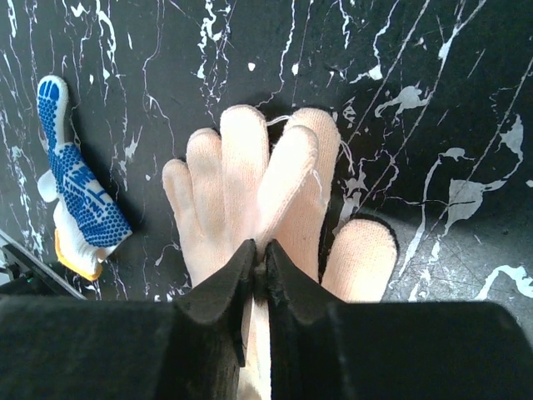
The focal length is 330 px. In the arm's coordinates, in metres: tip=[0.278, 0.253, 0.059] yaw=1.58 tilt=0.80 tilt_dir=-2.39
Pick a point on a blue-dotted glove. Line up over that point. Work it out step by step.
Blue-dotted glove: pixel (79, 196)
Where the gripper would land: (261, 246)
Gap right in the image ≈ -0.207 m
Gap up in the image ≈ -0.018 m (measured parallel to the ground, though from here the point appears above the landing spot)
Image right, in the arm's axes = (cos(yaw), sin(yaw)) = (cos(1.58), sin(1.58)) = (-0.009, 1.000)
Image up, in the arm's axes = (-sin(yaw), cos(yaw)) = (-1.000, -0.009)
Move = gap right × image right + gap up × image up = -0.207 × (-0.009, 1.000) + (-0.018) × (-1.000, -0.009) = (0.020, -0.207) m
Goal = tip + move = (0.278, 0.253) + (0.020, -0.207) = (0.298, 0.046) m
Length of the move = √(0.020² + (-0.207)²) = 0.208 m
Lined up before the move (within 0.02 m)? 0.208 ≥ 0.02, so no
